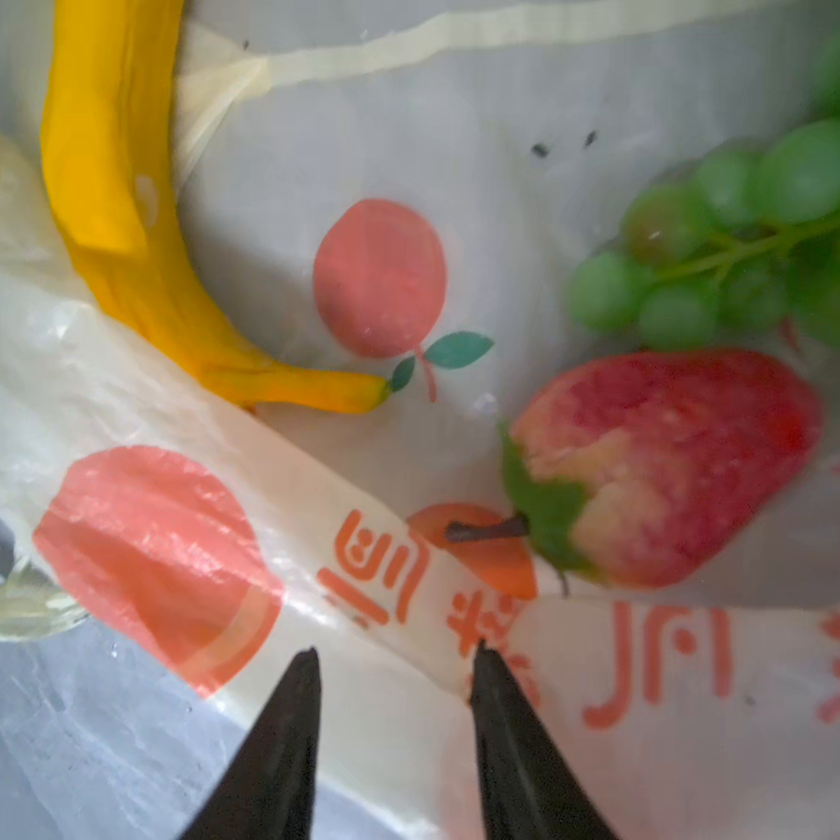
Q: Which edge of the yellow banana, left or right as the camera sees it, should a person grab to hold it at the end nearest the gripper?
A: right
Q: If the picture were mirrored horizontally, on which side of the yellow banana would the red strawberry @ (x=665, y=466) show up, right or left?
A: left
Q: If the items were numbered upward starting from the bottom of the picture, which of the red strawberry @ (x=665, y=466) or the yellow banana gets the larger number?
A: the yellow banana
